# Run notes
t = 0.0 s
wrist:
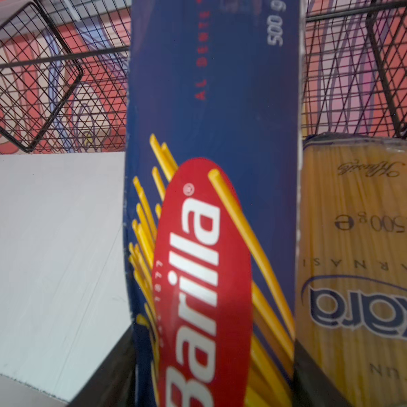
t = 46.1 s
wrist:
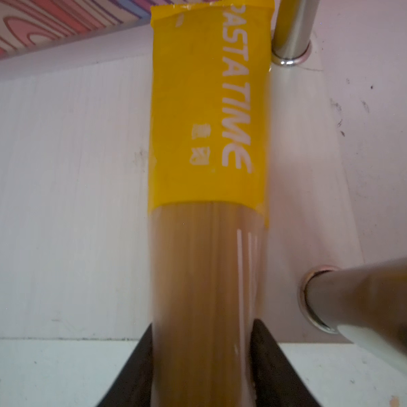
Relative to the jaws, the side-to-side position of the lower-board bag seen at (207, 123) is 0.5 cm to the right.
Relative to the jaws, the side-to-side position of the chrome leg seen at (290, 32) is 5.9 cm to the right.
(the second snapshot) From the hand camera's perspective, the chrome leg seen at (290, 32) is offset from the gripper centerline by 11.3 cm up.
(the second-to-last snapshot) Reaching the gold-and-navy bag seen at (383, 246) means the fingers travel 9.5 cm to the right, 1.6 cm up and 3.2 cm forward.
